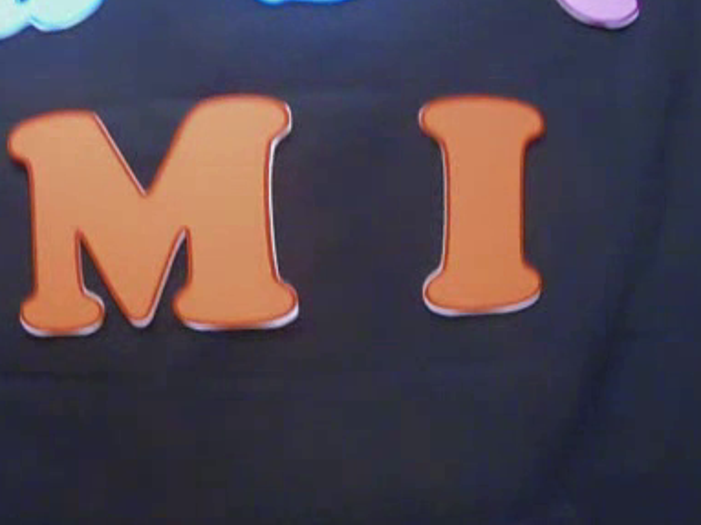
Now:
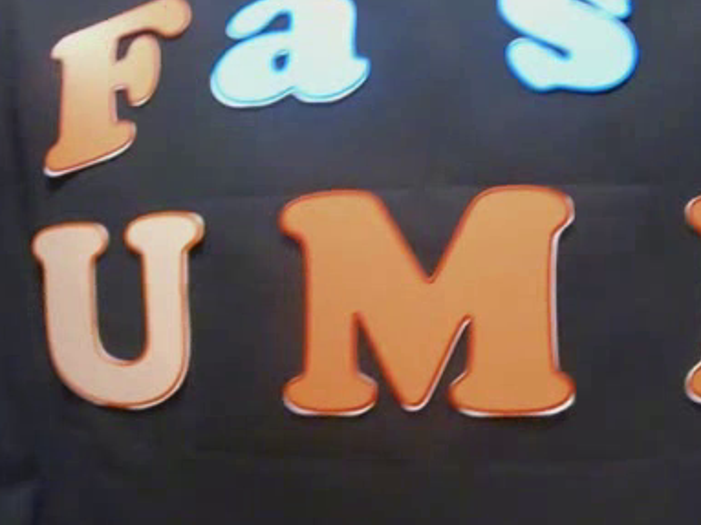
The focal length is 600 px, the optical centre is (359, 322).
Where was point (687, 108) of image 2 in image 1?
[434, 18]
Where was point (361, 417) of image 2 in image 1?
[93, 336]
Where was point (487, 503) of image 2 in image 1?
[233, 422]
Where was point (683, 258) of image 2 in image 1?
[415, 166]
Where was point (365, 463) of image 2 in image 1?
[109, 384]
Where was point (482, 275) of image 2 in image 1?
[197, 186]
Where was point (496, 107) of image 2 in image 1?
[226, 22]
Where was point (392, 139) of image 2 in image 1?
[119, 60]
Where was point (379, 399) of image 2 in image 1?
[107, 316]
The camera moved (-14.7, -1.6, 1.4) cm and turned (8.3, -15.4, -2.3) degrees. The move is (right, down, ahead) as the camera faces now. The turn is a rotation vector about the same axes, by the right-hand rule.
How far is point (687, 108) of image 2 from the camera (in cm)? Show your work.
Same point in image 1: (434, 18)
Lens distortion: too large to triangulate
Depth ≈ 68.2 cm
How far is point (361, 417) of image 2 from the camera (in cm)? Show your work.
Same point in image 1: (93, 336)
Lens distortion: too large to triangulate
Depth ≈ 77.0 cm
